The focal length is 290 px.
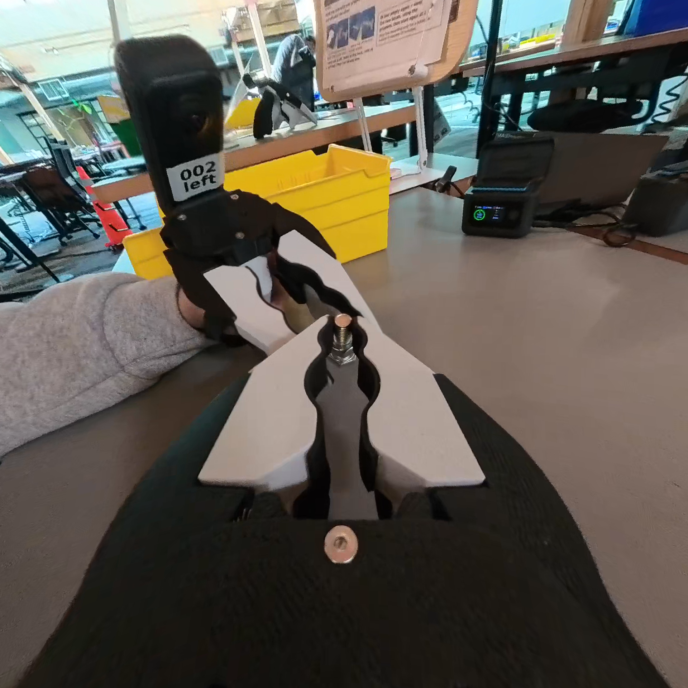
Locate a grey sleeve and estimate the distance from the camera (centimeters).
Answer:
(74, 342), 22.2 centimeters

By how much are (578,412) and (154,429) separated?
29.4cm

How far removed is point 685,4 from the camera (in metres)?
1.00

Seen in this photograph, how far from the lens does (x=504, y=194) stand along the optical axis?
0.32 metres

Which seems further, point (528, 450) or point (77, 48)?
point (77, 48)

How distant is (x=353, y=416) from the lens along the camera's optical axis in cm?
20.1

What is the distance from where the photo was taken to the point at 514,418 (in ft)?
0.58

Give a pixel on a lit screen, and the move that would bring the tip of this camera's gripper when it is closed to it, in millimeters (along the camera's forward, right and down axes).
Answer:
(498,212), offset (177, 178, -138)

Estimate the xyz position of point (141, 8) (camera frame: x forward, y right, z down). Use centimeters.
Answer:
(428.9, -300.6, -498.6)

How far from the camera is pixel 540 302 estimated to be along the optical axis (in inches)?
9.89

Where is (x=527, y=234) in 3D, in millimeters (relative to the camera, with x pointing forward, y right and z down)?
(334, 212, -127)

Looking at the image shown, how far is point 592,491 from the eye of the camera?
143 mm

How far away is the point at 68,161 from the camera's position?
3576mm

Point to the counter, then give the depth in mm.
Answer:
[521, 335], 228 mm

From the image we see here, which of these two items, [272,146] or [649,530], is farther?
[272,146]

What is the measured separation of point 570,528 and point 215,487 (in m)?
0.07

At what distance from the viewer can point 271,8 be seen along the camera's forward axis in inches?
187.63

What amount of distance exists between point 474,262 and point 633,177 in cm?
23.5

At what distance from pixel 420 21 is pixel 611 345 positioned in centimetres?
55.0

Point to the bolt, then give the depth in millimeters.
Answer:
[342, 335], 138 millimeters

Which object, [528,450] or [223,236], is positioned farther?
[223,236]
